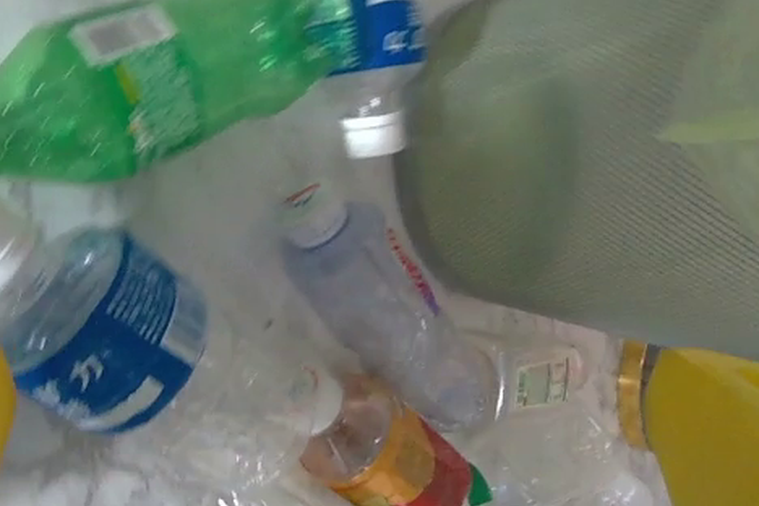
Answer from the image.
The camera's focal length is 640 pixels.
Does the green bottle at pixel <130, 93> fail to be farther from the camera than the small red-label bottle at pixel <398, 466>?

yes

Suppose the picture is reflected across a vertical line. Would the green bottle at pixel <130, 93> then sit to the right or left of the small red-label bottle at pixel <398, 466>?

right

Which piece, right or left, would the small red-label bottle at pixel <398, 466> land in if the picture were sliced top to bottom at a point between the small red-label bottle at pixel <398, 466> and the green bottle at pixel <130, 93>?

right

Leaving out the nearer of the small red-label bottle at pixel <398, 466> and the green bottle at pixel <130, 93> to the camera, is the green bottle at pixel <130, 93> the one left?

no

